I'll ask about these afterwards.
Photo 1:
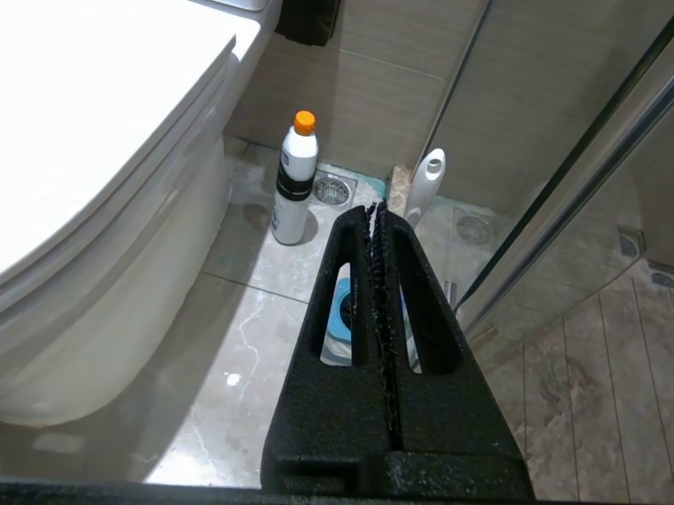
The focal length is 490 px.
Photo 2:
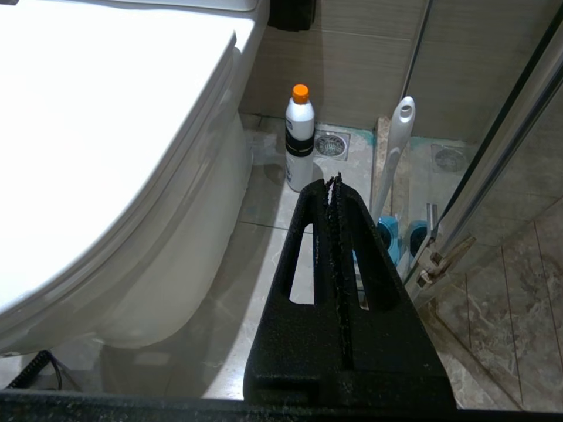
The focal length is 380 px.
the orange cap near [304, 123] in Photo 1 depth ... 0.741 m
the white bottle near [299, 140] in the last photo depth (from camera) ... 0.789 m
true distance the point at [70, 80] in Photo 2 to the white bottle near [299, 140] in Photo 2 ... 0.438 m
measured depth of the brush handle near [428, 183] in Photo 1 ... 0.479 m
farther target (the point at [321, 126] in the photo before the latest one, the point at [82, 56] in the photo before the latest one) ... The point at [321, 126] in the photo before the latest one
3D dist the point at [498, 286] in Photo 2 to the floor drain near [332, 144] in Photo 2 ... 0.529 m
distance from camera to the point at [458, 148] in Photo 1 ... 0.949 m
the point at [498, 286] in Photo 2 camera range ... 0.769 m
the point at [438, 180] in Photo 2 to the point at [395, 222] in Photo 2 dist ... 0.201 m
